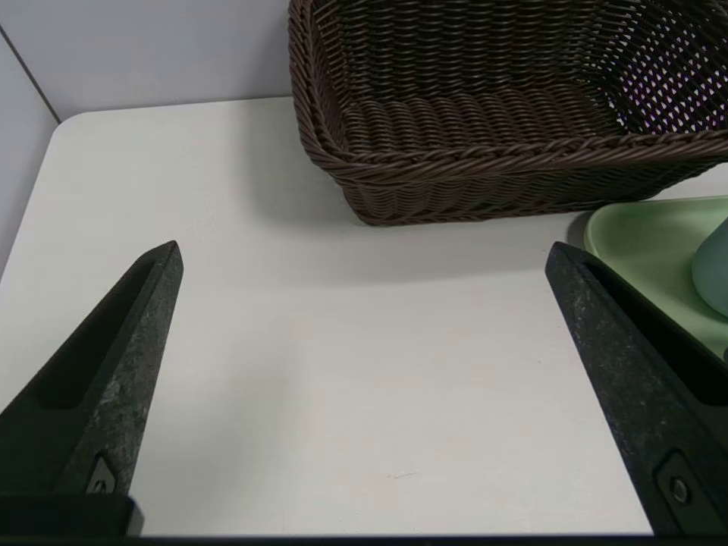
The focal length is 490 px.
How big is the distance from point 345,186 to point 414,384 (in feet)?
0.44

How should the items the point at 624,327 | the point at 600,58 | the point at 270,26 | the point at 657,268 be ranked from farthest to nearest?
the point at 600,58 → the point at 270,26 → the point at 657,268 → the point at 624,327

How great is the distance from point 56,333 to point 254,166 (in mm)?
196

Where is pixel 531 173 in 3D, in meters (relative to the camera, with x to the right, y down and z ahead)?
(0.096, -0.057, 0.289)

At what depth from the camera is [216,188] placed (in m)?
0.39

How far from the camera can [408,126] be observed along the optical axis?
0.41 m

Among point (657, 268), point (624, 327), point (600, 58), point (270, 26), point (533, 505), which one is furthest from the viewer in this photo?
point (600, 58)

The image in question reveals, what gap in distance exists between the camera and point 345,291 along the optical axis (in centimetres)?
34.0

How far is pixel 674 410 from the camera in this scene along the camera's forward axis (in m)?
0.08

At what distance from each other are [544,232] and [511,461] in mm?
168

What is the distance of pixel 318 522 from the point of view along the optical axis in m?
0.26

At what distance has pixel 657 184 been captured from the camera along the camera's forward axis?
347 mm

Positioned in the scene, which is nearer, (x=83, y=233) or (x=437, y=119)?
(x=83, y=233)

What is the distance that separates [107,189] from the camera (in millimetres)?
386

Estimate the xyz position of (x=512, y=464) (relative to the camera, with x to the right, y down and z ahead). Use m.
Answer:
(0.083, 0.108, 0.284)

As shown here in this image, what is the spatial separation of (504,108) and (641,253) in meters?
0.16

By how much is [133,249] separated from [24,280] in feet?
0.27

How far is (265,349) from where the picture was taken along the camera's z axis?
316 millimetres

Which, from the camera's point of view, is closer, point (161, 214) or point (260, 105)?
point (161, 214)

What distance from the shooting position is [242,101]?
1.464 ft

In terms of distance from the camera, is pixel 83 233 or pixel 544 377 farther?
pixel 83 233

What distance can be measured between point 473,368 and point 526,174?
0.12 meters

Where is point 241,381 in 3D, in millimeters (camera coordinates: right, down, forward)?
(-78, 69, 304)
